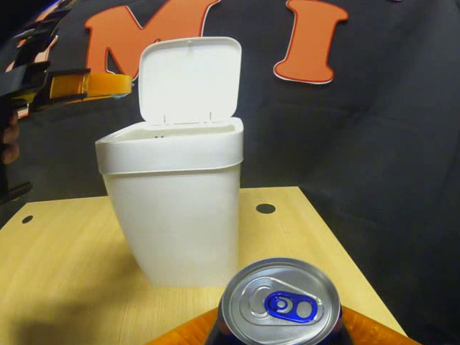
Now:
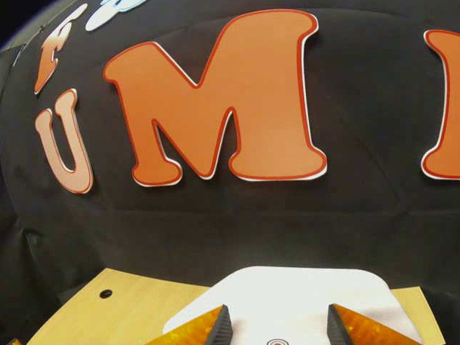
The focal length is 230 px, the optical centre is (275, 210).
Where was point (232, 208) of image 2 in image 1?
hidden
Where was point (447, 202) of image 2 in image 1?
[298, 101]
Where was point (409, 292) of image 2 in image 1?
[290, 193]
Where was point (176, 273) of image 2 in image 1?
[94, 181]
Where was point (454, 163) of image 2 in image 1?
[299, 71]
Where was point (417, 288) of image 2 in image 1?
[296, 188]
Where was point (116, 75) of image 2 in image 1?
[93, 24]
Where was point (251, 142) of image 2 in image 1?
hidden
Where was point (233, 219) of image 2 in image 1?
hidden
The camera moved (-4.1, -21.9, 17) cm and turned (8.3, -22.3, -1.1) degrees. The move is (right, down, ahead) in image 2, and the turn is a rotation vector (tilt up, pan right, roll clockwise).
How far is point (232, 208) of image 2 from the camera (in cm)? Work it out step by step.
Match in image 1: hidden, so can't triangulate
Depth: about 39.5 cm
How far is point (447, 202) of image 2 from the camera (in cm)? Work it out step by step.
Match in image 1: (298, 101)
Lens distortion: too large to triangulate
Depth: about 32.6 cm
